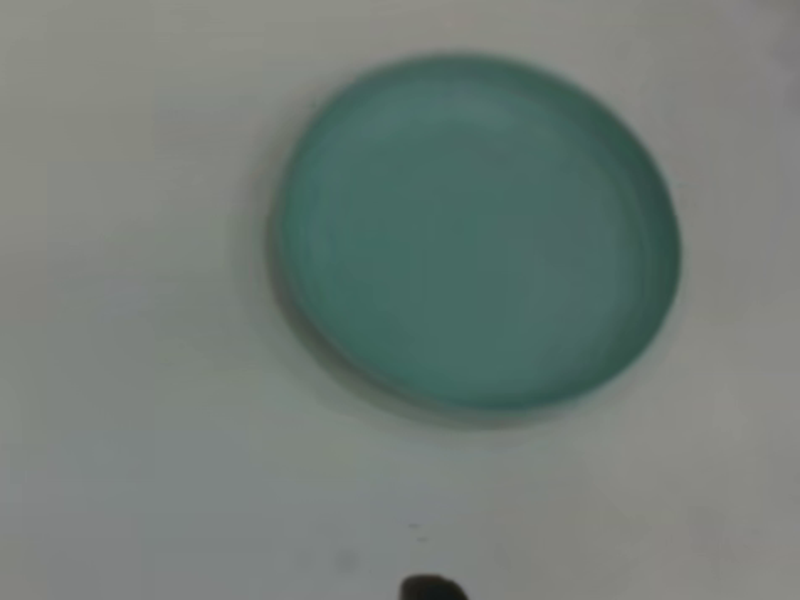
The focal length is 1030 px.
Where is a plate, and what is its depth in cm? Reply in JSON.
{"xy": [476, 231], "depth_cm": 52.6}
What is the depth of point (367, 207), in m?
0.52
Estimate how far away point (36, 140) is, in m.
0.52
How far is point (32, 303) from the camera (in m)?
0.49
